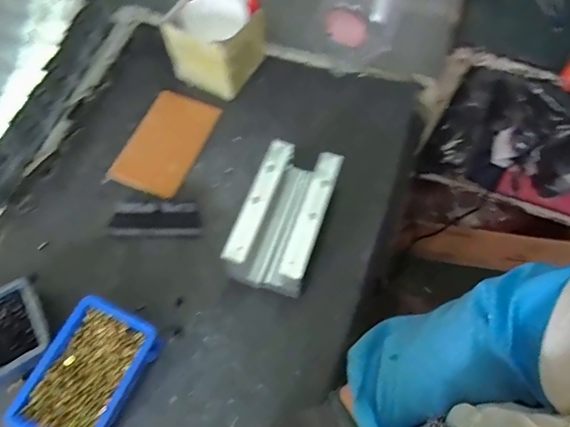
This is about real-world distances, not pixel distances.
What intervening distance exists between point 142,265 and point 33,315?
0.135 m

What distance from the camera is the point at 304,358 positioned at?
0.545 meters

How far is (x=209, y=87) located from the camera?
707 millimetres

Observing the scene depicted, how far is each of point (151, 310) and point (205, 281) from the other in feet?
0.249

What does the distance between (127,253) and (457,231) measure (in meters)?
0.952

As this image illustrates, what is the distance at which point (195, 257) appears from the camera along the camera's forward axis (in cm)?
58.8

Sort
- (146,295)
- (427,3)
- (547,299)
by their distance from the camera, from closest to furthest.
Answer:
(547,299) → (146,295) → (427,3)

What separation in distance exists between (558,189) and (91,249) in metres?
1.130

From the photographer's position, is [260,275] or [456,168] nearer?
[260,275]

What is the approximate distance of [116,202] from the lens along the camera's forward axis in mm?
620

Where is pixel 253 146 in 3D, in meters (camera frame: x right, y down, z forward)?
(-0.048, -0.102, 0.670)

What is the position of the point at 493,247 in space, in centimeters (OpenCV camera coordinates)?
(60.2, 9.7, 127.1)

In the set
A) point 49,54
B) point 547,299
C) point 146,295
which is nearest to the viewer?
point 547,299

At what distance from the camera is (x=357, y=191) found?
630mm

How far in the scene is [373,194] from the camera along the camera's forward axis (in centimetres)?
63.3

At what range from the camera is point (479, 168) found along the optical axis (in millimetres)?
1140

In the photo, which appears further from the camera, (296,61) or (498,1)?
(498,1)

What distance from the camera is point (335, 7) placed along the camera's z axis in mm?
837

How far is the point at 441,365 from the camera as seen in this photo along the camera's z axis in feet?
1.224

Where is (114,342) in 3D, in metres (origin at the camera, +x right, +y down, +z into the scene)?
(-0.194, 0.147, 0.500)

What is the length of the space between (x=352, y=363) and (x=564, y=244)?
107.6 cm

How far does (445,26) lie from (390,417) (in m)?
0.773

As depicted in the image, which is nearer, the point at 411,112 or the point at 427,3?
the point at 411,112
